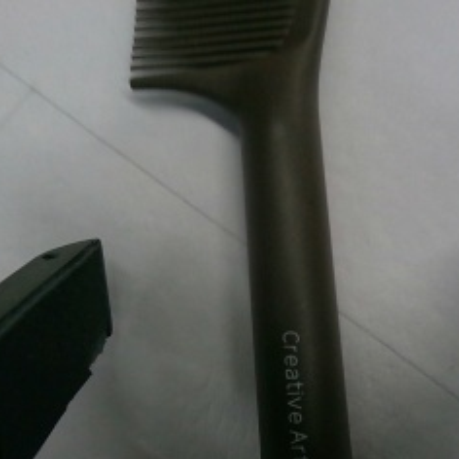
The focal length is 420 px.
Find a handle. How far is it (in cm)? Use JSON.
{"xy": [300, 366], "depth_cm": 8.8}
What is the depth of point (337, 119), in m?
0.111
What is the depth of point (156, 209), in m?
0.108
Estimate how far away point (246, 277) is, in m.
0.106
